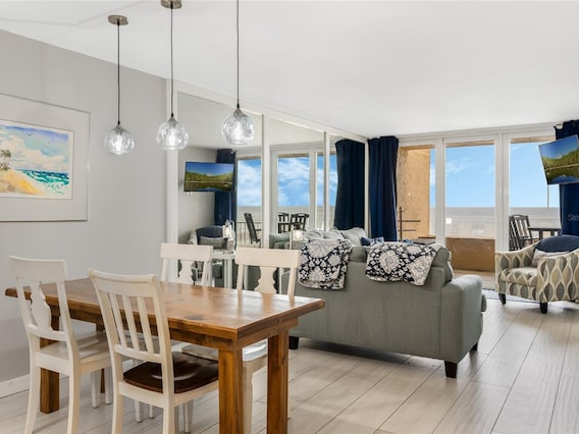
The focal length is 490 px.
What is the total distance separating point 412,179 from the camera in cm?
832

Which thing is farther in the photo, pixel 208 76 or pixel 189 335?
pixel 208 76

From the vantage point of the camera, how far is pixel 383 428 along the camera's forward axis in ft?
8.68

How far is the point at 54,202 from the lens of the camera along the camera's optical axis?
3401 millimetres

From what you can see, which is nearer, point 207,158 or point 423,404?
point 423,404

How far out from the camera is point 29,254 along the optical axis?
10.7ft

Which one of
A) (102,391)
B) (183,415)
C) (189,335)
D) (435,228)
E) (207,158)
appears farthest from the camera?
(435,228)

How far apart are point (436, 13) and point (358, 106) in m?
2.64

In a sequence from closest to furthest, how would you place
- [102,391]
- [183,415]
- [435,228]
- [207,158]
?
[183,415], [102,391], [207,158], [435,228]

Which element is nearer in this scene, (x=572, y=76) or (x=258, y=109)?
(x=572, y=76)

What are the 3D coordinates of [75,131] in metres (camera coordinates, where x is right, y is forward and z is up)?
(-1.57, 3.54, 0.63)

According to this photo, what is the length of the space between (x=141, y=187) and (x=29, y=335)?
71.0 inches

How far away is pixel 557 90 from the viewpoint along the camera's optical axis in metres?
4.83

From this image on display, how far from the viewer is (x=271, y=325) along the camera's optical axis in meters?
2.15

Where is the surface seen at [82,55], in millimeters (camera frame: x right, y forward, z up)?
(-1552, 3594, 1209)

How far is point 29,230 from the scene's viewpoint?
3.27 m

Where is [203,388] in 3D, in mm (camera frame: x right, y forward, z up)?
(-383, 2148, -764)

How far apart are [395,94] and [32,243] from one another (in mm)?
3599

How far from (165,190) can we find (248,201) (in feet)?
3.80

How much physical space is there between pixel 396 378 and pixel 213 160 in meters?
2.57

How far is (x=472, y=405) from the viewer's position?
9.69 feet

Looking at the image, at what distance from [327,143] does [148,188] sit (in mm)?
3351

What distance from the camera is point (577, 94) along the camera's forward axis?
5.01 metres
